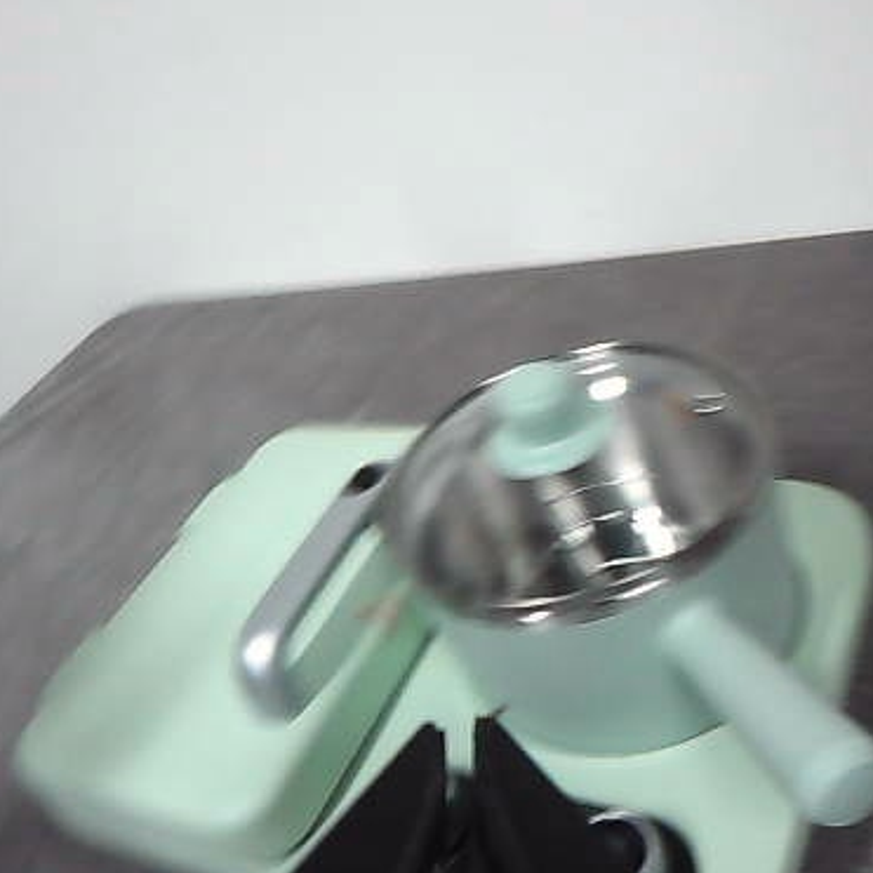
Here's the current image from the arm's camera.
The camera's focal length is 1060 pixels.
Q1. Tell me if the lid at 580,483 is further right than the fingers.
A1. Yes.

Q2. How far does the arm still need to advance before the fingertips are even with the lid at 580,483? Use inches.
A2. Looking down the gripper's axis, the fingertips are behind the lid at 580,483 by 11.2 in.

